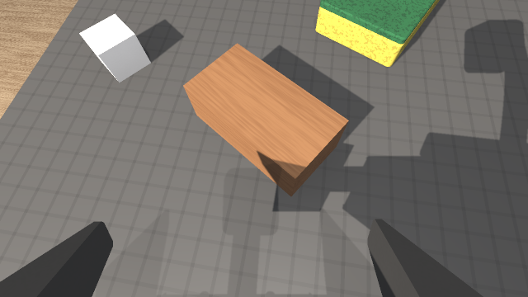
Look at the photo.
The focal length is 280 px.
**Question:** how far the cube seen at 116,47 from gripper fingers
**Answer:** 18.4 centimetres

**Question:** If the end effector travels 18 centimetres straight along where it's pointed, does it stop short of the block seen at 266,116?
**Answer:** no

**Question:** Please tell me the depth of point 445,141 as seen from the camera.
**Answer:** 19.9 centimetres

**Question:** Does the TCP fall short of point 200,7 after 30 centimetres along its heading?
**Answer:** no

